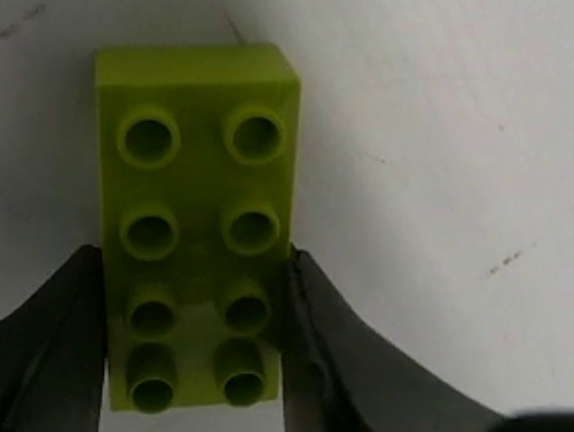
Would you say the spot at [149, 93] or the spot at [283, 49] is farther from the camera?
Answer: That would be the spot at [283, 49].
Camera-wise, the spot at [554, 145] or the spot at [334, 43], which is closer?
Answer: The spot at [334, 43] is closest.
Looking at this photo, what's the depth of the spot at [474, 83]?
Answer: Close to 149 millimeters.
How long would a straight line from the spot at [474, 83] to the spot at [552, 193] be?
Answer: Straight line: 33 millimeters.
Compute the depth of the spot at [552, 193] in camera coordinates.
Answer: About 166 millimeters from the camera.
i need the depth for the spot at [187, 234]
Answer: Looks like 127 millimeters.
